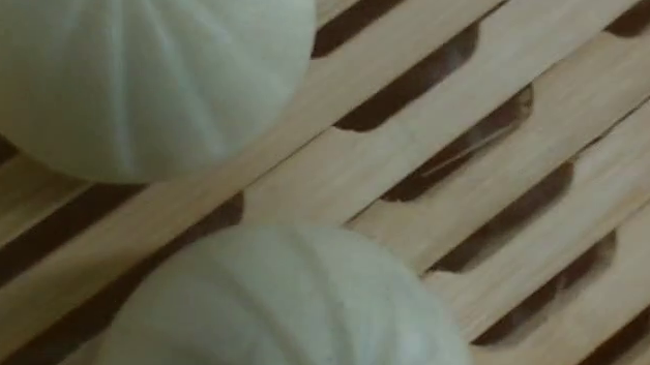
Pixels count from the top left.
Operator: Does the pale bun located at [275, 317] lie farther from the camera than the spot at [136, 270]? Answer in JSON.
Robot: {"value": false}
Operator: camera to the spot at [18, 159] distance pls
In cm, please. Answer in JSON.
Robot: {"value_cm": 13.7}
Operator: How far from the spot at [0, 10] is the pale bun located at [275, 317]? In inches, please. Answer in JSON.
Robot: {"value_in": 2.0}
